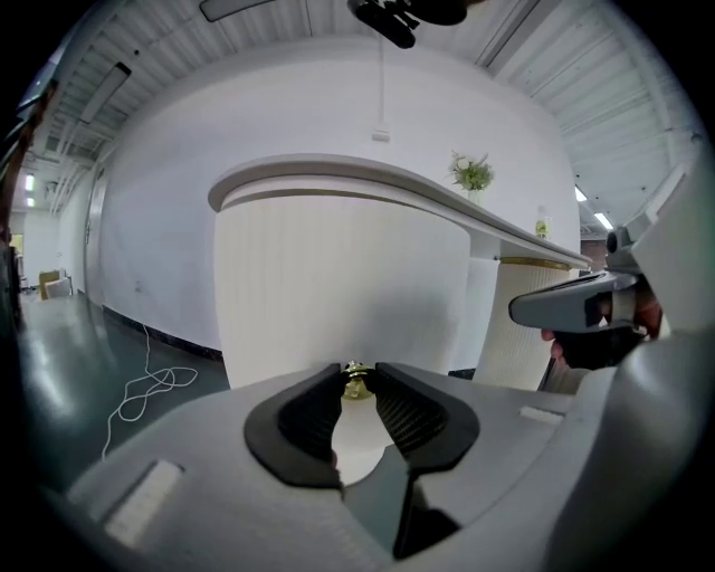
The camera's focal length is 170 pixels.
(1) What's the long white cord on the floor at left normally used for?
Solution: Probably carrying power or data
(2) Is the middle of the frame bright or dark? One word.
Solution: Bright
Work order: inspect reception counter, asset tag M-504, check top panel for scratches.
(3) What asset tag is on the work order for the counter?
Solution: M-504
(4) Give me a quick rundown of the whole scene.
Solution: Fisheye view from a gripper with black ribbed jaws closed around a small shiny gold-coloured item. Ahead is a white counter with a curved top, with a plant and a small bottle on it, against a white wall. A second gripper-like device with a hand on it is at right, and a white cable lies on the dark floor at left.
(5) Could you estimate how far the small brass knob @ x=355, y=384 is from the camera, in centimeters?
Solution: Roughly 9.5 cm
